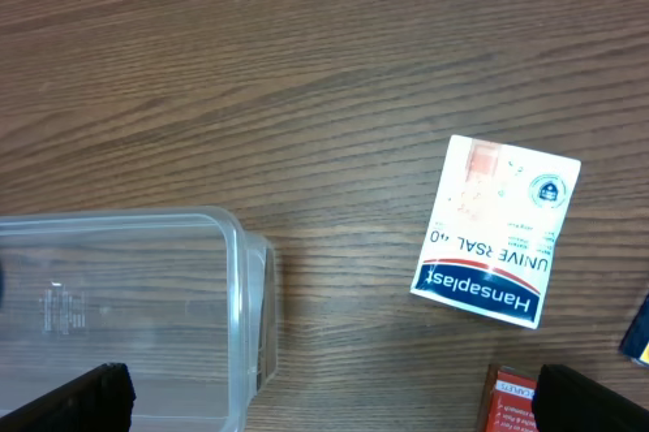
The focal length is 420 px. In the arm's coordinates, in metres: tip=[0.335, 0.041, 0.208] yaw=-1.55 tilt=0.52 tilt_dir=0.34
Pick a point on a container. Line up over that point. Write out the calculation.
Container: pixel (138, 288)
Where the gripper would land: (380, 298)
Offset right in the picture ≈ -0.199 m
Offset up in the picture ≈ 0.003 m
Picture right, in the arm's axes = (cos(yaw), sin(yaw)) = (cos(-1.55), sin(-1.55)) = (0.021, -1.000)
Picture up, in the arm's axes = (-sin(yaw), cos(yaw)) = (1.000, 0.021)
Move = offset right * picture right + offset up * picture up = -0.199 * (0.021, -1.000) + 0.003 * (1.000, 0.021) = (-0.001, 0.199) m
New position = tip + move = (0.335, 0.041) + (-0.001, 0.199) = (0.334, 0.240) m
Distance to move = sqrt((-0.001)^2 + 0.199^2) = 0.199 m
Lined up to begin with (within 0.02 m)? 0.199 >= 0.02, so no
